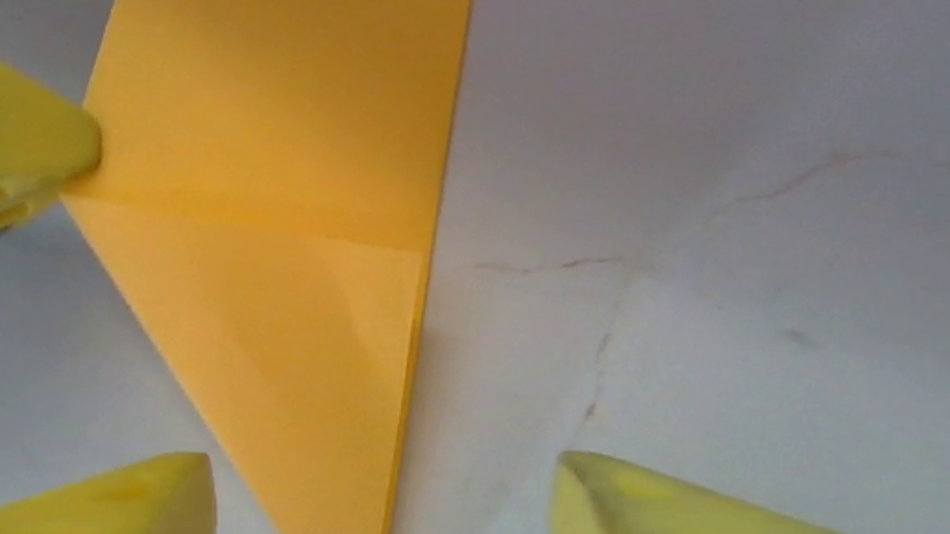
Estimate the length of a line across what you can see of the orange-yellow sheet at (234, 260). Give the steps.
Actual span ≈ 8.8 cm
Edge pixels: (89, 238), (425, 290)
Span in pixels = √((425 − 89)² + (290 − 238)²) = 340 px
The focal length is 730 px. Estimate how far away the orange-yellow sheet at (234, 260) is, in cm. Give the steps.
Depth = focal length × actual span / span in pixels = 730 × 8.8 / 340 = 18.9 cm
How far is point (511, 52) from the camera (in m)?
0.198
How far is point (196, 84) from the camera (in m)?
0.201
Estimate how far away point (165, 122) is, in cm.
19.6
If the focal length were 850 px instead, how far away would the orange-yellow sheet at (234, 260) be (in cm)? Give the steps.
Depth = focal length × actual span / span in pixels = 850 × 8.8 / 340 = 22.0 cm
